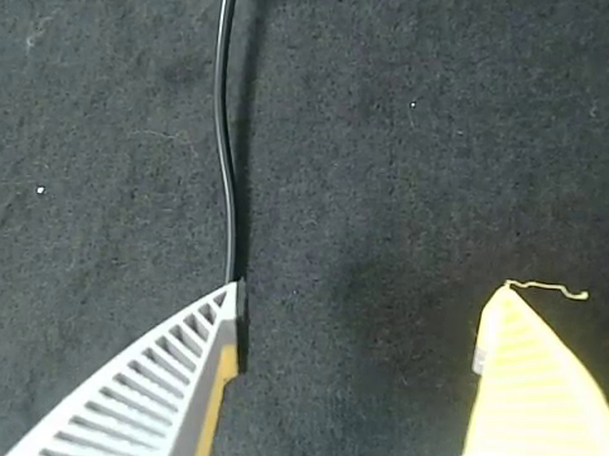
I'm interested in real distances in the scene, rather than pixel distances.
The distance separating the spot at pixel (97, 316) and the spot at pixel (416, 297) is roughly 9.7 cm.
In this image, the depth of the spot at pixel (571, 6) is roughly 15.0 cm.
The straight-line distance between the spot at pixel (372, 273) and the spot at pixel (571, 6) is 8.6 cm.
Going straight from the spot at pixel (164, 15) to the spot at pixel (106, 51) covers 2.3 cm.
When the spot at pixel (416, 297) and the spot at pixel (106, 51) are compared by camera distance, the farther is the spot at pixel (106, 51).
